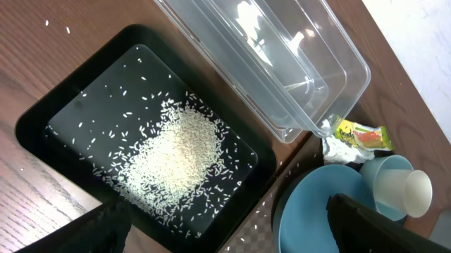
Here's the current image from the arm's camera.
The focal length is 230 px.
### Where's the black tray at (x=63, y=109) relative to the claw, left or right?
left

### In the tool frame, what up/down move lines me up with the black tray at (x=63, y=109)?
Down by 1.1 inches

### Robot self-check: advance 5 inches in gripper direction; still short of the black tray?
Yes

